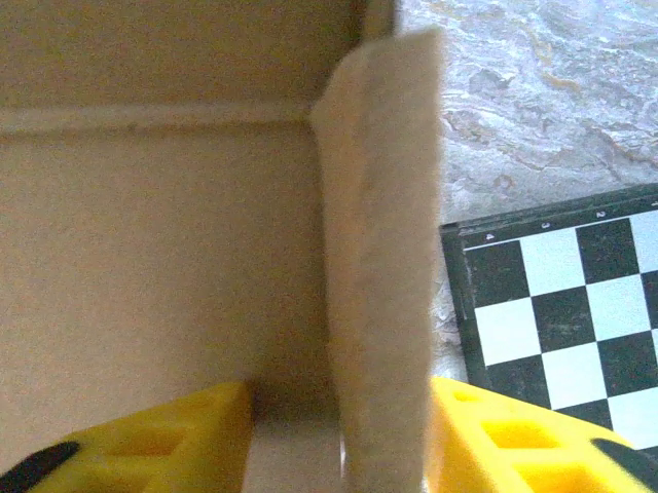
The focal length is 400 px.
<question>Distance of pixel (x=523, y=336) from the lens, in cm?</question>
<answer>27.1</answer>
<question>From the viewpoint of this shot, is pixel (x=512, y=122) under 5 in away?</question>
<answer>Nope.</answer>
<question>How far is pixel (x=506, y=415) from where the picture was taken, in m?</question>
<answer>0.072</answer>
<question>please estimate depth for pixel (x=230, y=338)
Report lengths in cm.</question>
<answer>8.9</answer>
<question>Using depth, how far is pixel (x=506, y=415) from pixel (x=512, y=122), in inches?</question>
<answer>11.6</answer>
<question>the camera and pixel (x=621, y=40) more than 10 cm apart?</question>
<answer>Yep.</answer>
